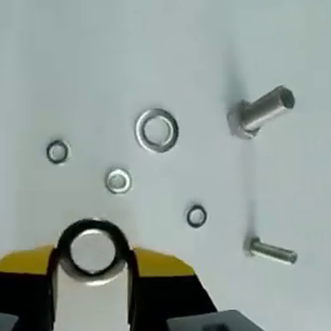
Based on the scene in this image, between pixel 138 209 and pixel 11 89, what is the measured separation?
14.4 cm

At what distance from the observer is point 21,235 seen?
18.0 cm

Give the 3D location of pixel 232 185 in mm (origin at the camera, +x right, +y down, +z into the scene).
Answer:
(59, 18, 225)

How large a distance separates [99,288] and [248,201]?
142 mm

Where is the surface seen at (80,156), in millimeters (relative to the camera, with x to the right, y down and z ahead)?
(-65, -6, 196)

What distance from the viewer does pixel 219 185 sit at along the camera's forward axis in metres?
0.222

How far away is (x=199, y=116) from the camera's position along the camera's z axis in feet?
0.730

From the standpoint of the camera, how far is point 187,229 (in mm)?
212

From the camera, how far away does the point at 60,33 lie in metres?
0.200

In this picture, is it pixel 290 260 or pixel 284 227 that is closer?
pixel 290 260

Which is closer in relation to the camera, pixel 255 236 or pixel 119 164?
pixel 119 164

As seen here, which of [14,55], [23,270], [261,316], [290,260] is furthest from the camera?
[261,316]

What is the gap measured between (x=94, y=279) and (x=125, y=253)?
0.83 inches

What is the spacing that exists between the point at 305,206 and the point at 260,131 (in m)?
0.093

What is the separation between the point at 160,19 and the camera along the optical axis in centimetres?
22.4

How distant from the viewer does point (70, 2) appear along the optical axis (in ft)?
0.673

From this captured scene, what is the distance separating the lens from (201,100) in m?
0.225
